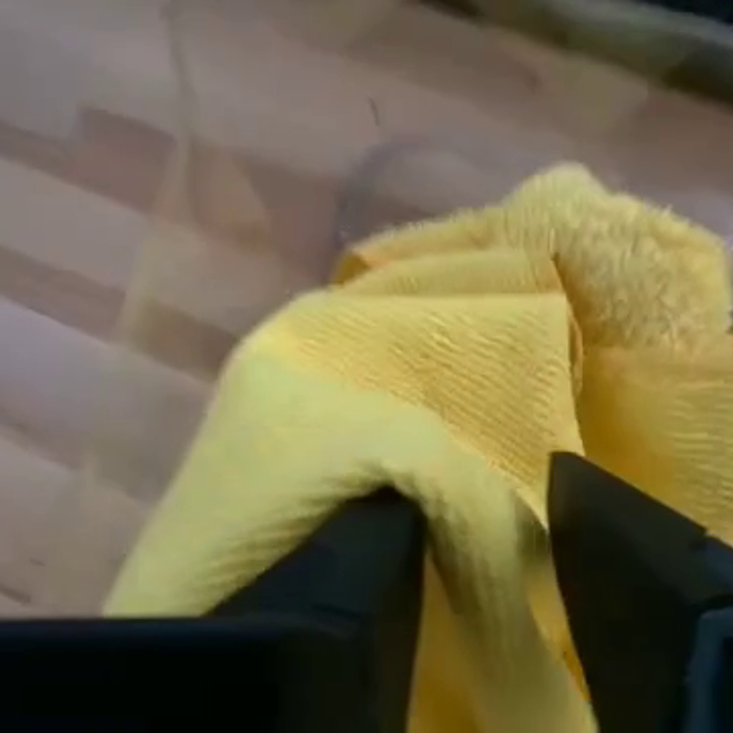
Q: What move in the plane perpendicular to the gripper's axis makes the tool tip face the yellow microfiber towel at (x=512, y=336) head-on, in cm? Answer in JSON. Positive means right and up.
A: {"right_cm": 0.5, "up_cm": 1.7}
Q: What's the distance from my viewpoint to the yellow microfiber towel at (x=512, y=336), in cm? Answer in JSON.
A: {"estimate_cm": 12.7}
